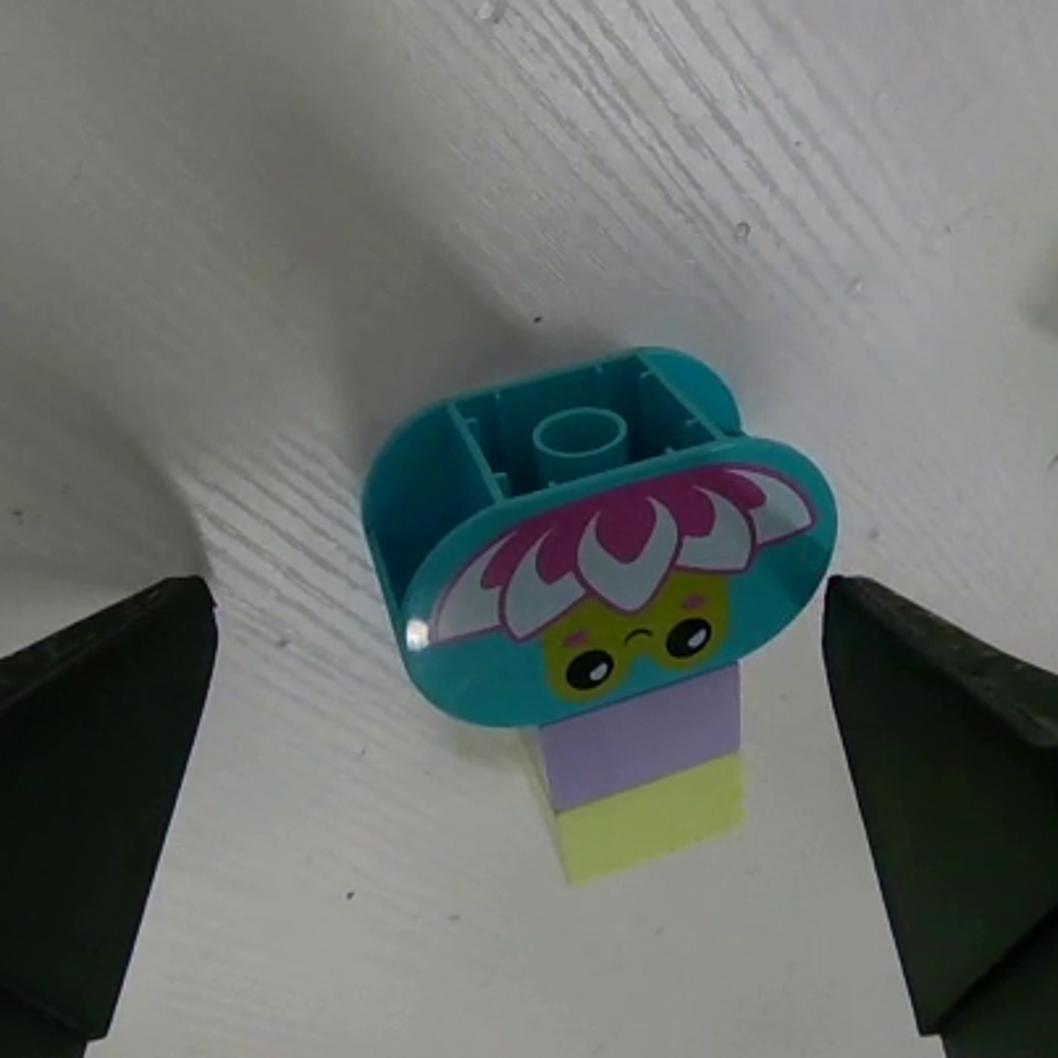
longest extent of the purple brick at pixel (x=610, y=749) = 1.2 inches
